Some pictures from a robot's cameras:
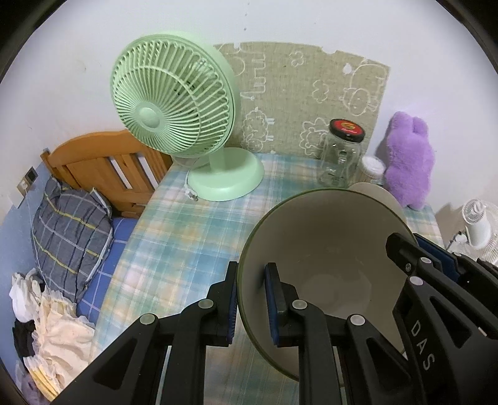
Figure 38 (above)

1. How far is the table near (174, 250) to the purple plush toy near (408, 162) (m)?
0.490
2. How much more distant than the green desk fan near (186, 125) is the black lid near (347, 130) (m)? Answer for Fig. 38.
0.077
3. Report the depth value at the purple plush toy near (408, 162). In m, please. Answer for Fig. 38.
0.284
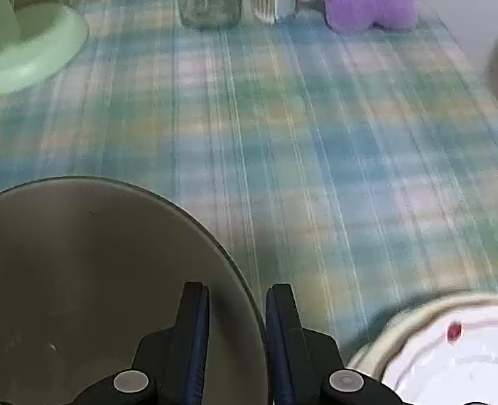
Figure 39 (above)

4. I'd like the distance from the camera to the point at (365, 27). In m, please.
0.480
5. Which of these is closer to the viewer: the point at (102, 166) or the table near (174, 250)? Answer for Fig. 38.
table near (174, 250)
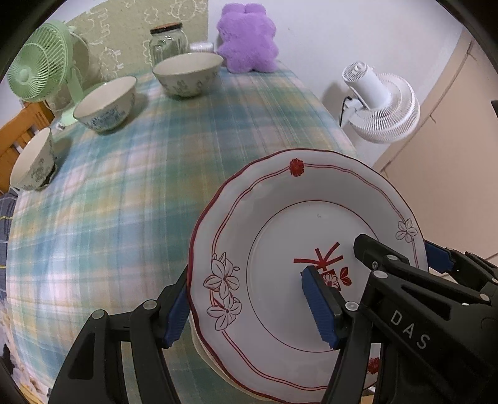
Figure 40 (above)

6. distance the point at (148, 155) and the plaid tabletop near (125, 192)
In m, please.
0.062
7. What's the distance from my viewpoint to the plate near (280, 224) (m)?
0.130
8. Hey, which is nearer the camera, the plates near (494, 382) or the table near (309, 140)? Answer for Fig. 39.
plates
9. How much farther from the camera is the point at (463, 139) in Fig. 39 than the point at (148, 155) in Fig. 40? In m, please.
0.171
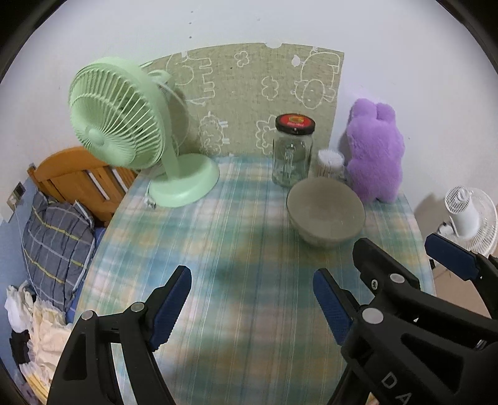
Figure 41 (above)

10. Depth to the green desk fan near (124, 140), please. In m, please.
0.198
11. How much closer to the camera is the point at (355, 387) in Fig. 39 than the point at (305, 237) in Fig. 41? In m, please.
0.181
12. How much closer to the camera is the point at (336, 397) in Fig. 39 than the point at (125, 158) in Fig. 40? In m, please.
0.142
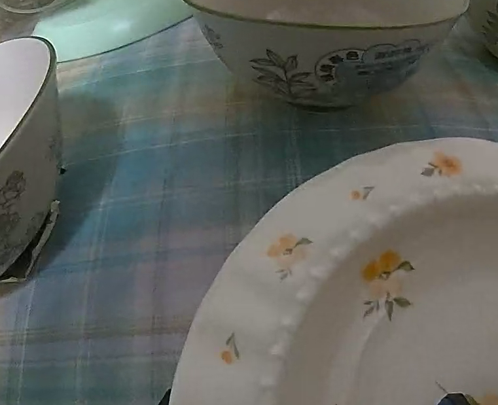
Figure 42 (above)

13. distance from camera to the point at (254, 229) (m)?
0.117
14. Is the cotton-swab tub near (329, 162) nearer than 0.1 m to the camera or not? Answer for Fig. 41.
No.
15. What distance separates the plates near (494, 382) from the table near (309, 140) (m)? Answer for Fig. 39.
0.255
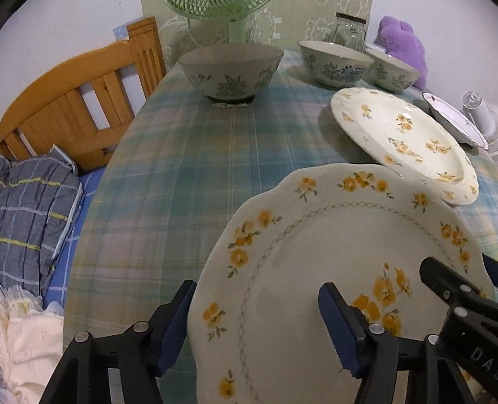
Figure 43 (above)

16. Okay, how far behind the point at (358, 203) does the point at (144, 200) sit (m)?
0.031
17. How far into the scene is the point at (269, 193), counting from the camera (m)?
0.127
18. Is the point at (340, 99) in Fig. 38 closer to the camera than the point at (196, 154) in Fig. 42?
No.
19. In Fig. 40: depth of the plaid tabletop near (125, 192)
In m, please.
0.197
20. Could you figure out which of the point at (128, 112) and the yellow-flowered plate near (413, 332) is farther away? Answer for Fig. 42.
point at (128, 112)
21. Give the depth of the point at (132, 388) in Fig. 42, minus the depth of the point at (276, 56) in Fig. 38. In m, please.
-0.150
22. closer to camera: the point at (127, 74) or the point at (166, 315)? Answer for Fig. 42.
point at (166, 315)
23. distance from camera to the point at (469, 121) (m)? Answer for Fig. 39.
0.407
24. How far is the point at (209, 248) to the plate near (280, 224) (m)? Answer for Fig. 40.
0.053
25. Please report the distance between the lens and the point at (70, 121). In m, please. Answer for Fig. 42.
0.218
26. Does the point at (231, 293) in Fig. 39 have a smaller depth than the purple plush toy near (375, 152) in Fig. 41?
Yes.
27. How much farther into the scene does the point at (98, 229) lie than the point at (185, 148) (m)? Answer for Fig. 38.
0.377
